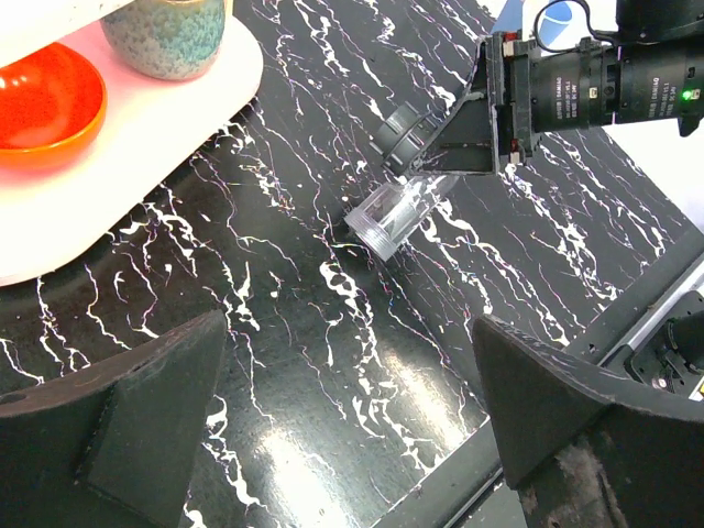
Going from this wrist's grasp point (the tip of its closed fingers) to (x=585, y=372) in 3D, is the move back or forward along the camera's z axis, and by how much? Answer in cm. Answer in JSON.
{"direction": "back", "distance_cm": 5.6}

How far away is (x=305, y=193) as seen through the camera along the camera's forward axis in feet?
1.44

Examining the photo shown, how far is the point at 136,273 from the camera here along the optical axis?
34.6 cm

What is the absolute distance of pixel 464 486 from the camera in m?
0.36

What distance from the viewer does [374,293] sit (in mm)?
411

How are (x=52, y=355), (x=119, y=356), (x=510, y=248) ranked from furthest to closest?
1. (x=510, y=248)
2. (x=52, y=355)
3. (x=119, y=356)

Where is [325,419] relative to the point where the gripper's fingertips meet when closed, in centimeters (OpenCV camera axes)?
(-2.1, 10.2, 19.2)

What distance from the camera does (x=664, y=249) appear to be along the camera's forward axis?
1.966 ft

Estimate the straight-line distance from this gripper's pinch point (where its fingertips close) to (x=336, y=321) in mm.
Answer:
237

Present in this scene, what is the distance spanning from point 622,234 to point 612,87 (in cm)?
35.8

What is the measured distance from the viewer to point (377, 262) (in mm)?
428

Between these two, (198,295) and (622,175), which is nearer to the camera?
(198,295)

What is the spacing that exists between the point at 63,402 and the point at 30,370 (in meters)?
0.28

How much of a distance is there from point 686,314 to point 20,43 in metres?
0.68

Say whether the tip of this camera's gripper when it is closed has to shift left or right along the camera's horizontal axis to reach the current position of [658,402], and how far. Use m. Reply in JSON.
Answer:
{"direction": "right", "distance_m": 0.056}

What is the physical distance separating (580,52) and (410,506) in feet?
1.18

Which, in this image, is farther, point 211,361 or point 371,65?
point 371,65

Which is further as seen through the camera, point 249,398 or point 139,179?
point 139,179

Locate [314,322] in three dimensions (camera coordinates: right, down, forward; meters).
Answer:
(-0.035, 0.048, 0.377)

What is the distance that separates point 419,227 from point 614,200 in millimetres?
342

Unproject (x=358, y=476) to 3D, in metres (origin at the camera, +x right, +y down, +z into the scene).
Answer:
(0.003, 0.161, 0.330)

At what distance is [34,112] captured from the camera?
1.035 feet

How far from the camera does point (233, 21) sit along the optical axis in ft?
1.57

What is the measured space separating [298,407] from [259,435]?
36 mm

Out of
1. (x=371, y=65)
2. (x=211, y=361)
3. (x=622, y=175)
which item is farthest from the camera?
(x=622, y=175)

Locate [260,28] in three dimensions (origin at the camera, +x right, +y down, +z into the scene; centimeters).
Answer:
(-11.8, -30.2, 53.5)

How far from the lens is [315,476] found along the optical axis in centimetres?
32.0
